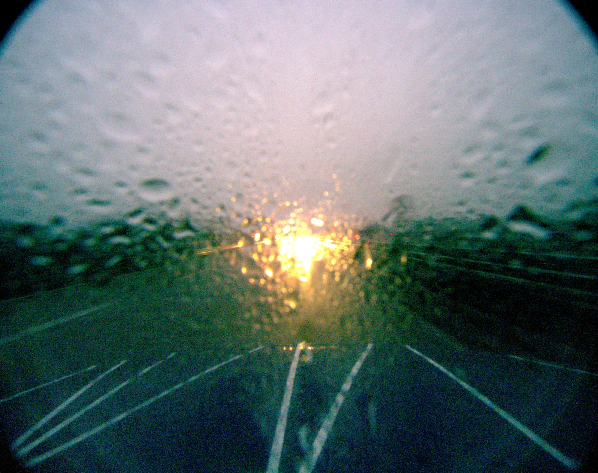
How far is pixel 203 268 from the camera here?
11.9m

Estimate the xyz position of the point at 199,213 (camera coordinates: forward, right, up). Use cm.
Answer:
(3266, -1561, 385)

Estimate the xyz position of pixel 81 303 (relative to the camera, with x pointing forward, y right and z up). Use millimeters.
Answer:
(5900, -6144, -1798)

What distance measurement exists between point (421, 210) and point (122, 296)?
1026cm

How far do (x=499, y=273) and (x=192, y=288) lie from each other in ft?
28.5

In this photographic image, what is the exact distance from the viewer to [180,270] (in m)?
11.6

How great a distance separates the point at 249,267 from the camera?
11.5 meters

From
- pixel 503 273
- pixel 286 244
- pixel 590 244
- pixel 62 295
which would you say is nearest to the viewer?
pixel 503 273

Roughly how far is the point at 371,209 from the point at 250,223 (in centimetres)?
6270

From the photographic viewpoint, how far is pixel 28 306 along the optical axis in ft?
18.8

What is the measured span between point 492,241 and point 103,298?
25885 mm

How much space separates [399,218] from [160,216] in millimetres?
26050

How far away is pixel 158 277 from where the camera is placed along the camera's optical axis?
9424mm

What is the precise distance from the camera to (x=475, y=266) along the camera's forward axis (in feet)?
19.0

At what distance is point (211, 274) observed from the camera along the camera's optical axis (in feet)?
31.6

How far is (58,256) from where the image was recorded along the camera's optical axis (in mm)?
12218

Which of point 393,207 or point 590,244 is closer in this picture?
point 393,207

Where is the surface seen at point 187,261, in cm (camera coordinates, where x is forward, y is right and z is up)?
(1593, -853, -168)

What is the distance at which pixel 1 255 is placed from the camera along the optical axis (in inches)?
411

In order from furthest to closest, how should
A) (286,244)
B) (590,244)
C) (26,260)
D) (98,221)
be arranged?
(286,244) > (98,221) > (590,244) > (26,260)

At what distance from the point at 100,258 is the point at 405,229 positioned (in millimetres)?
16661

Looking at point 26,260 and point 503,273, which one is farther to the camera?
point 26,260
